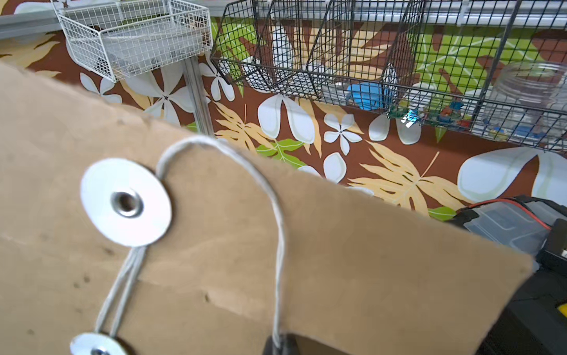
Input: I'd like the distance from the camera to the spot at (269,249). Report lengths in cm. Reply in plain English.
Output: The depth of the spot at (269,249) is 6.9 cm.
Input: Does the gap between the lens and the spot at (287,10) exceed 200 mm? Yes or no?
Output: Yes.
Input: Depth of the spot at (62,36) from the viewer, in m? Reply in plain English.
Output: The estimated depth of the spot at (62,36) from the camera is 0.559 m.
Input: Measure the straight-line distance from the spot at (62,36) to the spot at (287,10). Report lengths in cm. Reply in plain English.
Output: The straight-line distance between the spot at (62,36) and the spot at (287,10) is 46.6 cm.
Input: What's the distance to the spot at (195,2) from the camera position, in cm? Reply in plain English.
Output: Looking through the camera, the spot at (195,2) is about 68.9 cm away.
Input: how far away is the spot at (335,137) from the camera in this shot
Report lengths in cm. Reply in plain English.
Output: Looking through the camera, the spot at (335,137) is about 64.6 cm away.
